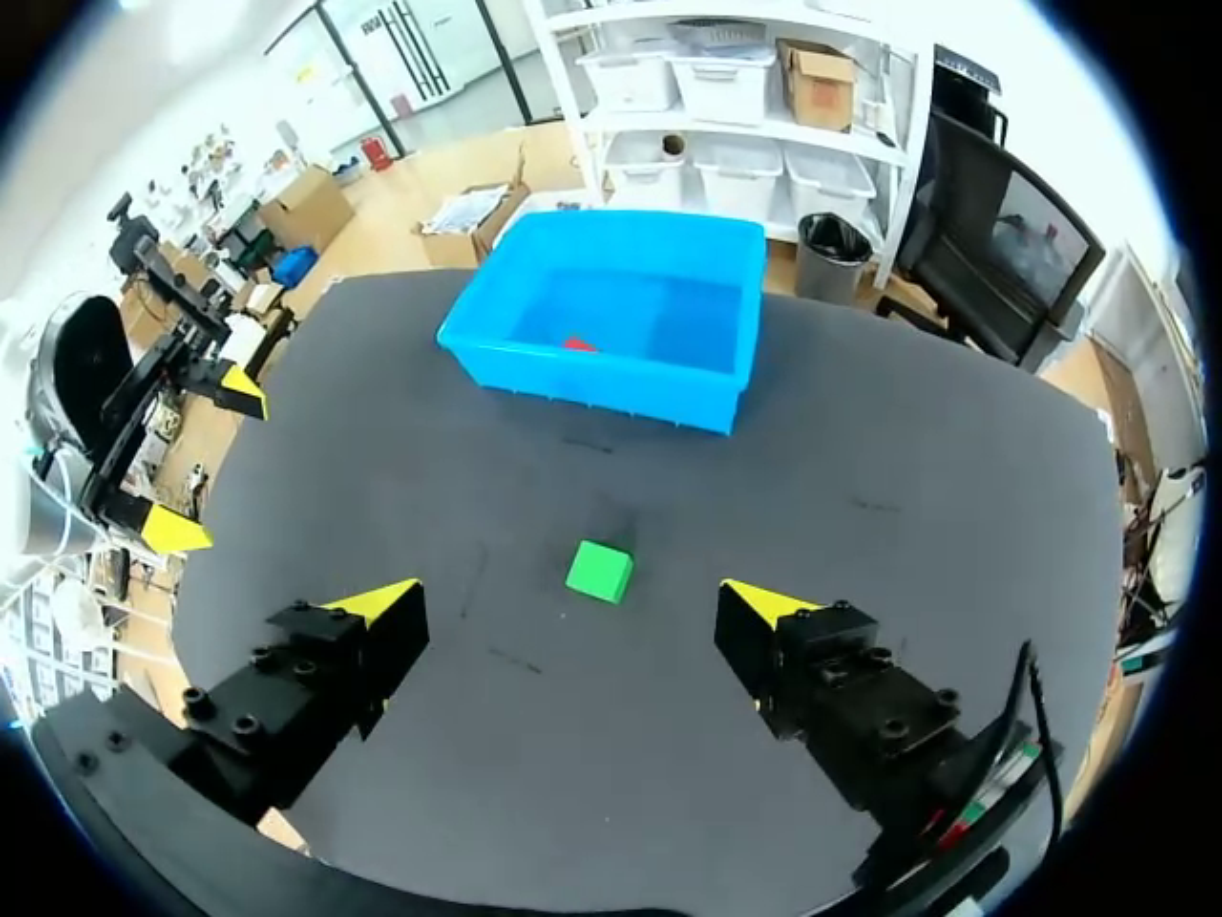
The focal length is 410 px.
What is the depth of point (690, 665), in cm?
21.3
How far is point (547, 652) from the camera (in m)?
0.236
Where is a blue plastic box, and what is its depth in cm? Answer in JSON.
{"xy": [621, 310], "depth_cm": 34.4}
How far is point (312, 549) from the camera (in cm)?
31.2
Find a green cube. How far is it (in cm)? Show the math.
Location: (600, 572)
Edges: (592, 596), (608, 547)
Apparent size = √((608 − 592)² + (596 − 547)²) = 52 px
True size ≈ 3.0 cm
Distance = focal length × true size / apparent size = 410 × 3.0 / 52 = 23.7 cm
